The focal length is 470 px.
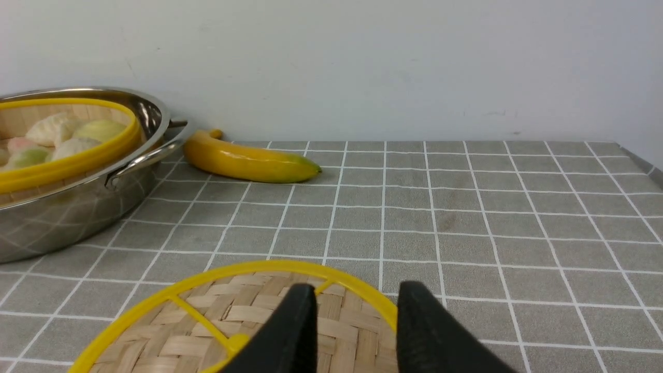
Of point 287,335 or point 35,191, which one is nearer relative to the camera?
point 287,335

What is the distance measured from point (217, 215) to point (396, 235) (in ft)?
0.555

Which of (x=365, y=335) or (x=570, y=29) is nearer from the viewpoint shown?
(x=365, y=335)

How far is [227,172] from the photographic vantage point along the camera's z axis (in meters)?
0.482

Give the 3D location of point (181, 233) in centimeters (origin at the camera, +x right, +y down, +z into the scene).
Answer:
(-14.3, 3.4, 42.3)

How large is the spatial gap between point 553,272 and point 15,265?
17.28 inches

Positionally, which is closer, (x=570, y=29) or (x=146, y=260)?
(x=146, y=260)

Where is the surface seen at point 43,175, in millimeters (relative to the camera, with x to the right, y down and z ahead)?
(-239, -16, 379)

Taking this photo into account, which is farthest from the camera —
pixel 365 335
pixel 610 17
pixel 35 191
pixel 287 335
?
pixel 610 17

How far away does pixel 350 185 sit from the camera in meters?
0.486

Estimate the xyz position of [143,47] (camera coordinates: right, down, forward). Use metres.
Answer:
(-0.222, -0.166, 0.529)

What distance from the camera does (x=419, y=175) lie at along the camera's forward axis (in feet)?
1.631

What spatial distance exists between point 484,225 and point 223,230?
0.769 ft

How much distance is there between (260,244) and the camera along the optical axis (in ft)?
1.330

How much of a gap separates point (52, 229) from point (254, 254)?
6.47 inches

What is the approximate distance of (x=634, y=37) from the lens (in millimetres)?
481

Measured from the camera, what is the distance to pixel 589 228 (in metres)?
0.408

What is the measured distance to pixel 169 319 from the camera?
31.3cm

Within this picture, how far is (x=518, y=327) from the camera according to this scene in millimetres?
319

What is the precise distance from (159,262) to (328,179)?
7.38 inches

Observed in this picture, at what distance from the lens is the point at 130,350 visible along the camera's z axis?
0.289 meters

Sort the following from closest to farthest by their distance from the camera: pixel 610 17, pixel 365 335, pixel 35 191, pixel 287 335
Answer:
pixel 287 335, pixel 365 335, pixel 35 191, pixel 610 17

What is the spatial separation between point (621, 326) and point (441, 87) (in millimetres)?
307
